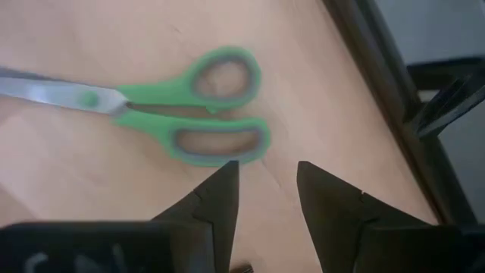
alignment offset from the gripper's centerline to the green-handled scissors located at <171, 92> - Left by 5.6cm, then up by 2.6cm
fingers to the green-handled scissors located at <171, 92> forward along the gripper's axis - 6.2cm
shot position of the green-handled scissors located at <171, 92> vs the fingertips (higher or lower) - Higher
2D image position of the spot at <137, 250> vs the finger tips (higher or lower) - Lower
